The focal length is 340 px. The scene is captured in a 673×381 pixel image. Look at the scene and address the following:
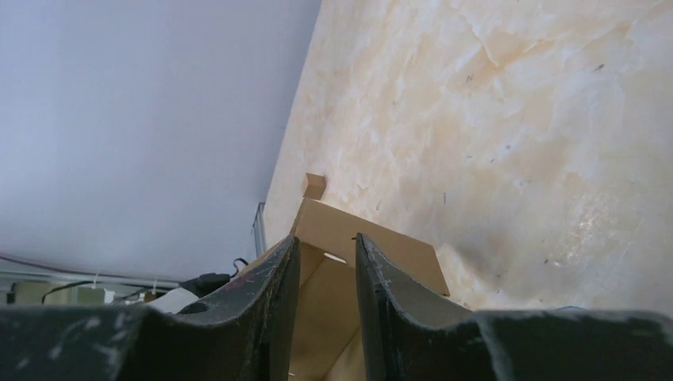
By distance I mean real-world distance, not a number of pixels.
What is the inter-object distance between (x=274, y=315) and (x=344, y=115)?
1.241 ft

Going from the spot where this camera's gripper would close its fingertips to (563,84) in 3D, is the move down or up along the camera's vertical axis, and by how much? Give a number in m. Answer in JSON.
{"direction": "up", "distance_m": 0.073}

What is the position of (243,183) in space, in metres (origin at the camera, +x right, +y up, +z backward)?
(-0.235, 0.023, -0.863)

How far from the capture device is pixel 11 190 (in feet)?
2.433

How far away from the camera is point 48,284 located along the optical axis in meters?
0.826

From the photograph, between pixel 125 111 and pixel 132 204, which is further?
pixel 132 204

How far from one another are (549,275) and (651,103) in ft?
0.263

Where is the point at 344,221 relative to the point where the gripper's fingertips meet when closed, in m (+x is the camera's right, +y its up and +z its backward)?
(0.009, 0.003, -0.065)

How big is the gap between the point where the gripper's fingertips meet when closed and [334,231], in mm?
56

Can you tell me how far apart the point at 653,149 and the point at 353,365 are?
26.7 centimetres

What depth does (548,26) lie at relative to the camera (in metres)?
0.180

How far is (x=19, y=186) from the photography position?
0.742 meters

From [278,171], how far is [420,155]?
543mm

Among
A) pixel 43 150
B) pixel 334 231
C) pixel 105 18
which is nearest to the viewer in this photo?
pixel 334 231

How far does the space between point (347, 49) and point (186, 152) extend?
0.494m

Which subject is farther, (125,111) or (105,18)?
(125,111)

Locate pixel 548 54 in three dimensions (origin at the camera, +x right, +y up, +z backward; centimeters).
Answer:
(11.0, 7.2, -17.7)

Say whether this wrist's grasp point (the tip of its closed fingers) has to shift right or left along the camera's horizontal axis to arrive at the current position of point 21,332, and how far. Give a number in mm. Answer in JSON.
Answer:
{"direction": "left", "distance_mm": 25}

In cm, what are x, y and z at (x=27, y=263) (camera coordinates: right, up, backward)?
(-75.4, -17.1, -82.6)

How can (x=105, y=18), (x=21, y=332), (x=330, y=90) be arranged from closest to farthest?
(x=21, y=332) → (x=330, y=90) → (x=105, y=18)

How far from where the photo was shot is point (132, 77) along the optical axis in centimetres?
69.8

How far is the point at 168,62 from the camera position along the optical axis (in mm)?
700

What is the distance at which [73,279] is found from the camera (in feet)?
2.768

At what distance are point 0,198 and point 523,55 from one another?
101.2 cm

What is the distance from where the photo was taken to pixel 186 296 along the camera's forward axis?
0.544m

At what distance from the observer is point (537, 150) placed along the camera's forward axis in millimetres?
173

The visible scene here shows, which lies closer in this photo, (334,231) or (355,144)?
(334,231)
